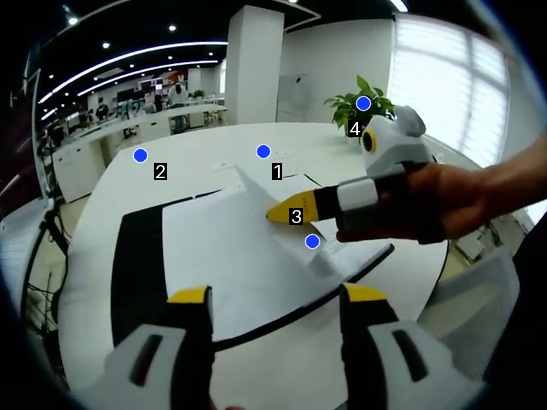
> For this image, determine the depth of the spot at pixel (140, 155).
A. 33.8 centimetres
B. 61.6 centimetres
B
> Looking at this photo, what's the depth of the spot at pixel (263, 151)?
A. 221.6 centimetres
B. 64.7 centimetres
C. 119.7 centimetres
B
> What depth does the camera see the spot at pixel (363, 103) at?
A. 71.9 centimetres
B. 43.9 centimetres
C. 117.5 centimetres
A
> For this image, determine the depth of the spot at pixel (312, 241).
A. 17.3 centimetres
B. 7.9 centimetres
A
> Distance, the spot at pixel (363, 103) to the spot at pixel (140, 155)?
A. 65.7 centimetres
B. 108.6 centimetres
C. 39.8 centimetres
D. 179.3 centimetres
B
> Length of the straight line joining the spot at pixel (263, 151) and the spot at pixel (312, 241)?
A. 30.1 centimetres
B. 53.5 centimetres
B
